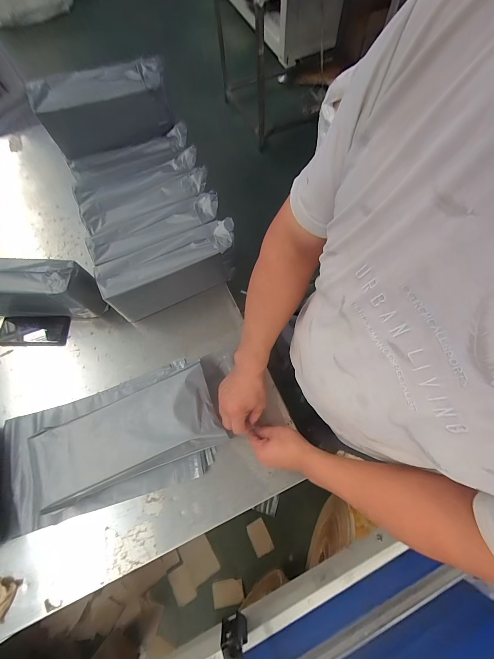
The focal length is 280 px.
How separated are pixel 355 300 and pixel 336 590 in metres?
0.765

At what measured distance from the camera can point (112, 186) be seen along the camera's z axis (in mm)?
713

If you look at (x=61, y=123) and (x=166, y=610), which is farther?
(x=166, y=610)

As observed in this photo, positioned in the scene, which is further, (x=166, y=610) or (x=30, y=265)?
(x=166, y=610)

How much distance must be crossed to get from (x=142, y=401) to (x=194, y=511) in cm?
24.9

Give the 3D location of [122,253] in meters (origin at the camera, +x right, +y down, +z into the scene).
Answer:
(-0.284, -0.175, 0.636)

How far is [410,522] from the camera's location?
35.3cm

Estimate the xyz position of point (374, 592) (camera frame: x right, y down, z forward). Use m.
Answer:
(0.307, 0.632, 0.671)

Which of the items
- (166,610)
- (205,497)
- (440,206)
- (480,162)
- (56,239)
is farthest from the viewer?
(166,610)

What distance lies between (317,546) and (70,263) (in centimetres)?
128.9

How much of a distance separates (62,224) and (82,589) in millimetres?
910

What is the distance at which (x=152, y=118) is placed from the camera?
0.752m

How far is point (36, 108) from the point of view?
0.648m

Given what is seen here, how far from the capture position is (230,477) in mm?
590

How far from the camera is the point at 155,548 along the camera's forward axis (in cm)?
54.5

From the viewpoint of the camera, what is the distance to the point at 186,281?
0.668 m

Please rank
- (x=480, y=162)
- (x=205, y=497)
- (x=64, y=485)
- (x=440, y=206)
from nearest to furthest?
(x=480, y=162)
(x=440, y=206)
(x=64, y=485)
(x=205, y=497)

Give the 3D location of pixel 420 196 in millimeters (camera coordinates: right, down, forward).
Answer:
(121, -92, 192)

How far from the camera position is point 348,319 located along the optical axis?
28.8 cm

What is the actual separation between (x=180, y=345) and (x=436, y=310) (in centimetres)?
57.6

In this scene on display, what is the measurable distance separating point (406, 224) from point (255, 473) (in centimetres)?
54.8

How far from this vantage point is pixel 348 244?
0.257 m

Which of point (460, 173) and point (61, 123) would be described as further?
point (61, 123)
